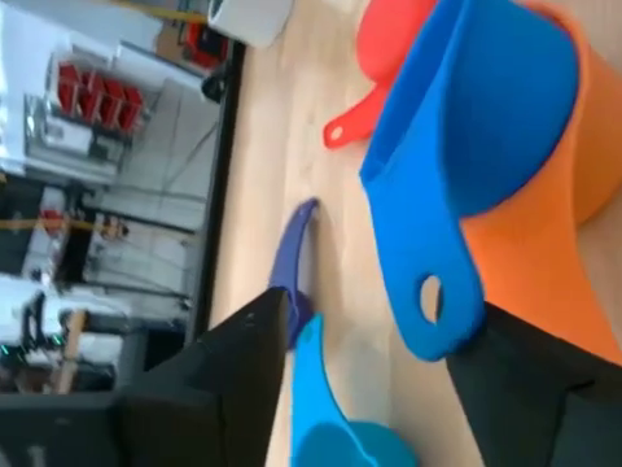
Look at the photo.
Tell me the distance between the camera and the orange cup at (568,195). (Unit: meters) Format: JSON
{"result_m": 0.12}

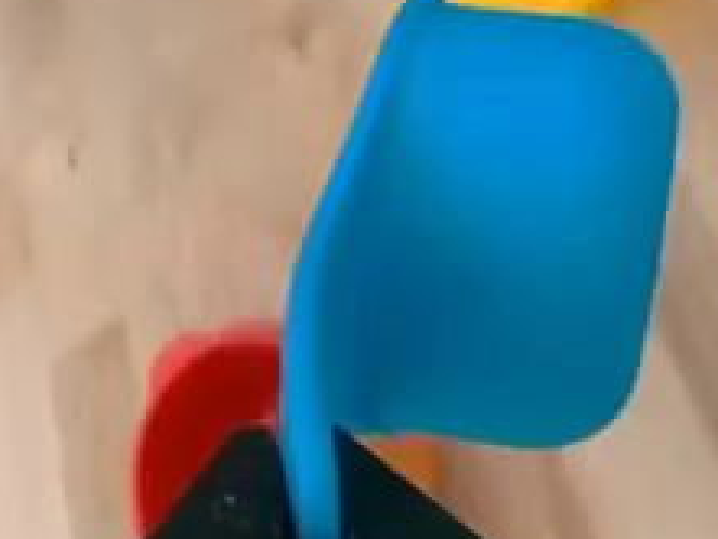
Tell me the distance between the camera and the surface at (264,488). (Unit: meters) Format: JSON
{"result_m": 0.08}

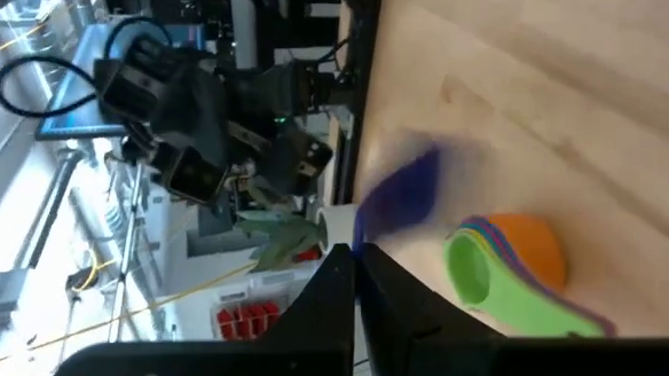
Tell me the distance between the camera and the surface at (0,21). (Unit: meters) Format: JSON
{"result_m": 3.54}

